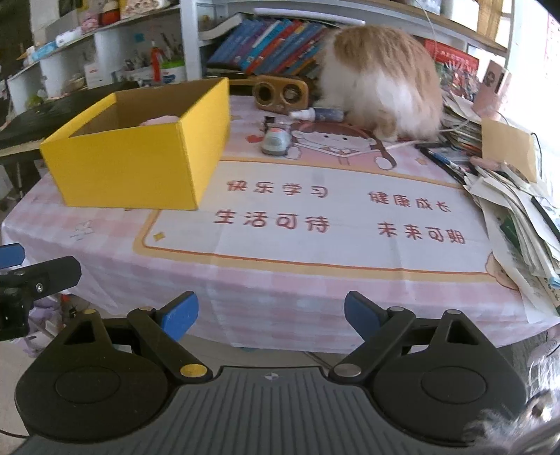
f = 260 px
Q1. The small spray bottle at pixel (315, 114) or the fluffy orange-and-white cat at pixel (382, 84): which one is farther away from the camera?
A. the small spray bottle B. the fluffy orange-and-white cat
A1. A. the small spray bottle

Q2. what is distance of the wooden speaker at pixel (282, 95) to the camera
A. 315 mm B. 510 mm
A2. B. 510 mm

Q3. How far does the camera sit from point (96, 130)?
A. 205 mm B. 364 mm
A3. B. 364 mm

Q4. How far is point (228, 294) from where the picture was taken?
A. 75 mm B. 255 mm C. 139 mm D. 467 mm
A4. B. 255 mm

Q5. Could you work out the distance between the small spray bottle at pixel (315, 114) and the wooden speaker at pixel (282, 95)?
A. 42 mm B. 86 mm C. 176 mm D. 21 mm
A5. B. 86 mm

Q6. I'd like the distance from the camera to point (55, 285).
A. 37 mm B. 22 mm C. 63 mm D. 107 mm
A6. D. 107 mm

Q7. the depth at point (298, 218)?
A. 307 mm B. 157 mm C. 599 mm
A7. A. 307 mm

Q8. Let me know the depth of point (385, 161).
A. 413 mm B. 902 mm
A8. A. 413 mm

